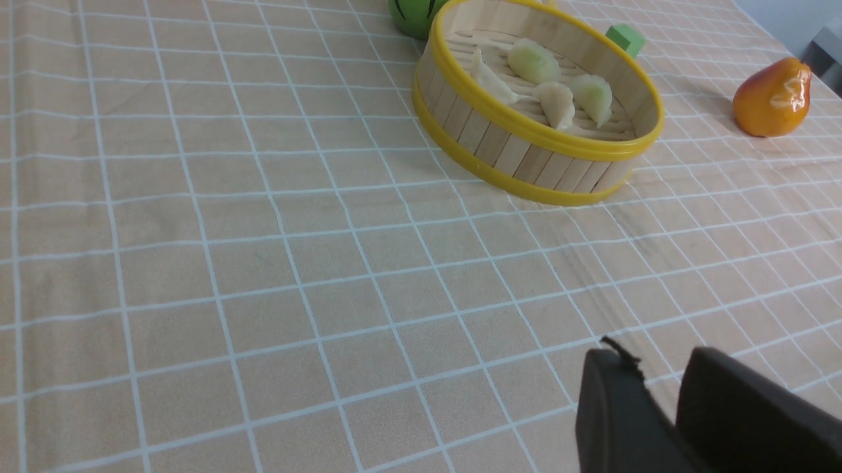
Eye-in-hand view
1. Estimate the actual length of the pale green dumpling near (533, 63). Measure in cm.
5.7 cm.
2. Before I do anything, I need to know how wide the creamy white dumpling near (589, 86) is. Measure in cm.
3.1 cm.
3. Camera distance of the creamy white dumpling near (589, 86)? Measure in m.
0.567 m.
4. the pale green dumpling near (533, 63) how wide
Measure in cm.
3.8 cm.
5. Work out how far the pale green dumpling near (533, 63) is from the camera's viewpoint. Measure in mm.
592 mm.
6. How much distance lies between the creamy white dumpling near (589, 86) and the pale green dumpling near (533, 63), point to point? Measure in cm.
6.2 cm.
